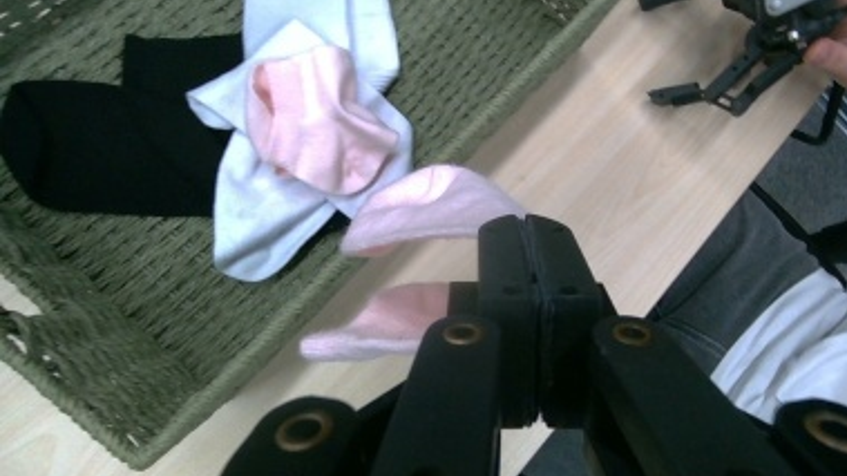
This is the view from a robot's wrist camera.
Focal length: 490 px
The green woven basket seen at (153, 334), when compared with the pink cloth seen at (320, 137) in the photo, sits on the left.
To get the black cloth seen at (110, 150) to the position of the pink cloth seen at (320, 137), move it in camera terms 13 centimeters to the right, 1 centimeter up and 1 centimeter back.
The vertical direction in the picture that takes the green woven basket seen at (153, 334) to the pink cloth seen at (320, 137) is up.
